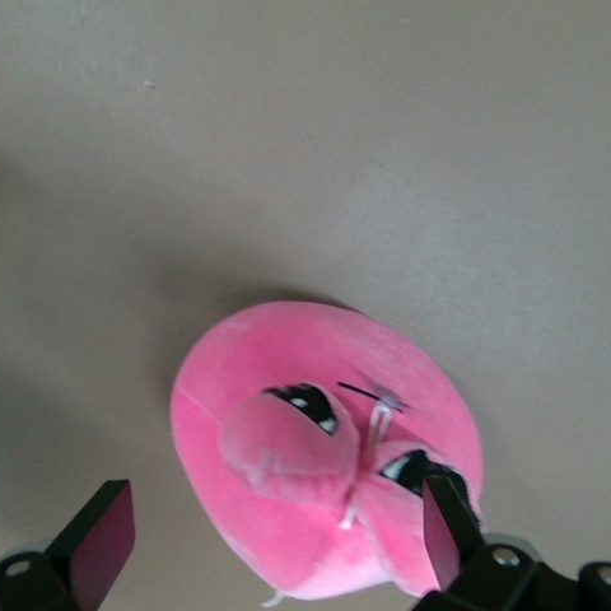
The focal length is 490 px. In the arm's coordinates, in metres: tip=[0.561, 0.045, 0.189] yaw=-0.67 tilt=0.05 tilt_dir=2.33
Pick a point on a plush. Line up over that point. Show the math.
Plush: at (315, 419)
Where the gripper would land: (278, 486)
Offset right in the picture ≈ 0.012 m
Offset up in the picture ≈ 0.019 m
Picture right, in the arm's axes = (cos(yaw), sin(yaw)) = (cos(-0.67), sin(-0.67)) = (0.784, -0.621)
Picture up, in the arm's axes = (-sin(yaw), cos(yaw)) = (0.621, 0.784)
Move = offset right * picture right + offset up * picture up = 0.012 * (0.784, -0.621) + 0.019 * (0.621, 0.784) = (0.021, 0.007) m
Target = tip + move = (0.561, 0.045) + (0.021, 0.007) = (0.582, 0.052) m
Length of the move = sqrt(0.021^2 + 0.007^2) = 0.022 m
Lined up before the move (within 0.02 m)? 0.022 >= 0.02, so no
